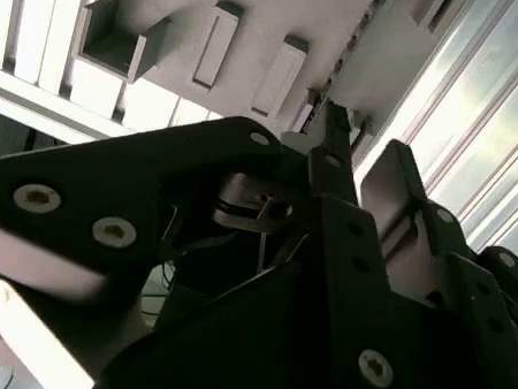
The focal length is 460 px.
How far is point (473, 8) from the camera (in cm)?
29.0
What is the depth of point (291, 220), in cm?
11.0
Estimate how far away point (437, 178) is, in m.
0.359
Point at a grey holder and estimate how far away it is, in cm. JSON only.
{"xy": [127, 54], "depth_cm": 29.0}
